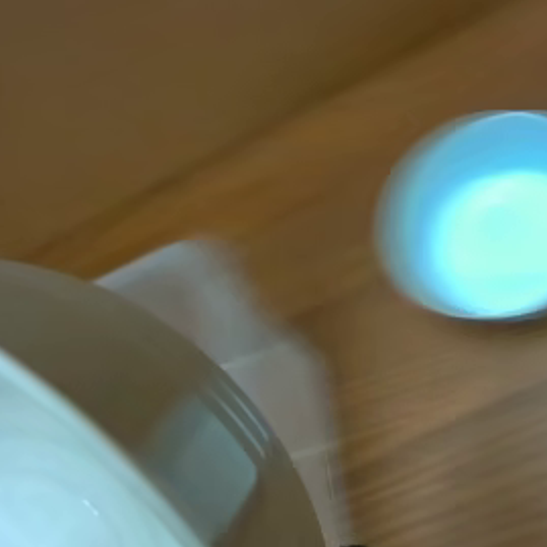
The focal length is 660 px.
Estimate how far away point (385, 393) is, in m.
0.407
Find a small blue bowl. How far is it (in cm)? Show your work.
Pixel: (509, 192)
Endpoints: (504, 112), (504, 318)
Size in the image = 318 − 112 = 206 px
Physical size ≈ 11.6 cm
Distance from the camera = focal length × physical size ÷ size in the image = 660 × 11.6 ÷ 206 = 37.2 cm
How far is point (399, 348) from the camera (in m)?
0.410
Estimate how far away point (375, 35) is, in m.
0.446
